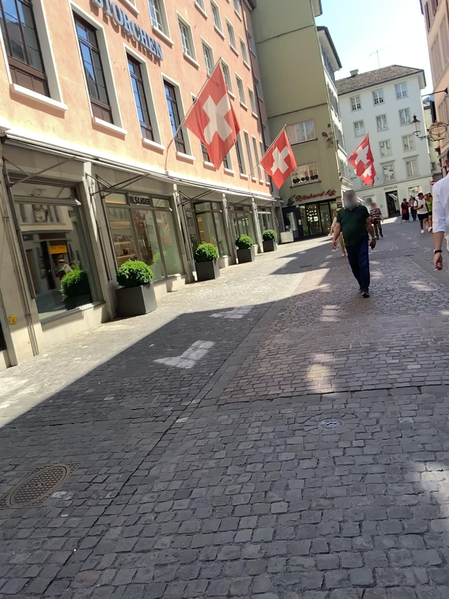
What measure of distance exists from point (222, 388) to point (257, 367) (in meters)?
0.57

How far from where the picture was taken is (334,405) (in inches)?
140

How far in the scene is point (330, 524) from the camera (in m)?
2.19

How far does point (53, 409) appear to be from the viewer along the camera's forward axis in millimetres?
4594

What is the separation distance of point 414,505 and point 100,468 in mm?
1948

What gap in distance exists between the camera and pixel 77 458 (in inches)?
136

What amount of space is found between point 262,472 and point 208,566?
767mm

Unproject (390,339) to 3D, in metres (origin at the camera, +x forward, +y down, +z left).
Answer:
(4.86, 0.40, -1.61)

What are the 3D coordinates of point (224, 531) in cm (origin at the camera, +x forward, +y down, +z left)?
(230, 107, 0)

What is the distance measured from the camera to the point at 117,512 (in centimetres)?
267

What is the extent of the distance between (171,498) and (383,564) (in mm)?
1207

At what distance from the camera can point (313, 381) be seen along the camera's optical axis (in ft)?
13.6

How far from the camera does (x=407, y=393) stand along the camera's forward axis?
3518 mm

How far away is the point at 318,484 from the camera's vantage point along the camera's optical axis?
2533 millimetres

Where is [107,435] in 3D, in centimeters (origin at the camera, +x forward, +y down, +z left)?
(378, 104, 89)

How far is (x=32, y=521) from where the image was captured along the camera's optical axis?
9.00 feet
